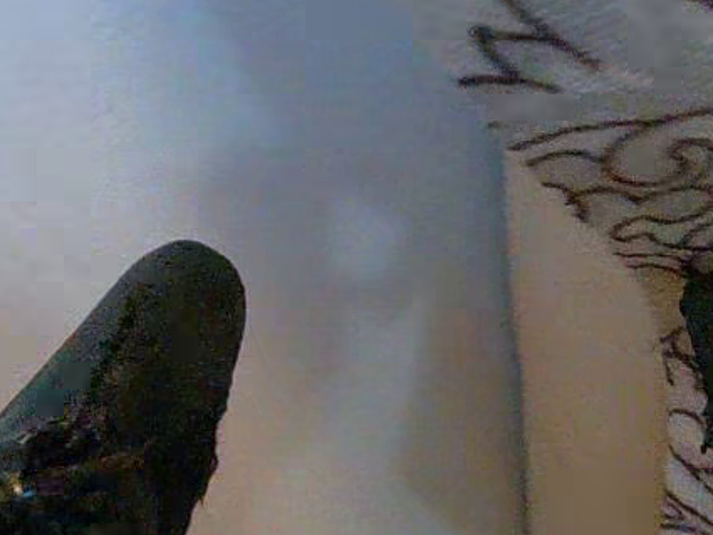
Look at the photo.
Please report the distance between the lens and the surface at (650, 116). Answer: 8.0 cm
The surface at (618, 176) is how far from the camera? Answer: 8.7 cm
depth of the surface at (653, 74) Answer: 7.4 cm
The surface at (244, 155) is how far from the camera? Answer: 27.9 cm
